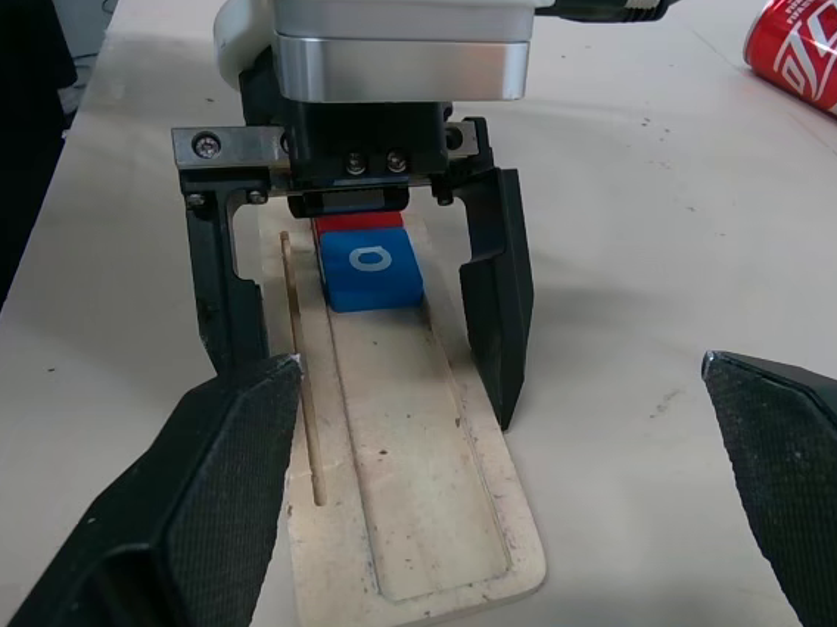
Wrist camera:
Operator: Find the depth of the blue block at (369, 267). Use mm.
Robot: 192mm
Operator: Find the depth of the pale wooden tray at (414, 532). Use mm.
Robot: 143mm
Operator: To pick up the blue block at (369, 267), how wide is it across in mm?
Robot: 31mm
